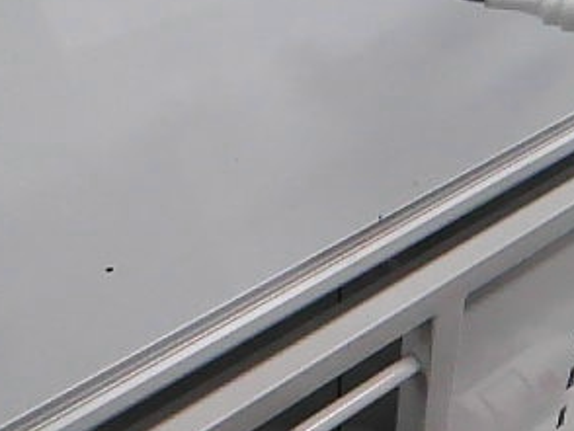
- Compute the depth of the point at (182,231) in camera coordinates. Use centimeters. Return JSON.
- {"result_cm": 30.4}
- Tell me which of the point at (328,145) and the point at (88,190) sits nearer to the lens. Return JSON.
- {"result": "point at (88,190)"}
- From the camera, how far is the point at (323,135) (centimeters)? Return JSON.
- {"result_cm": 32.0}
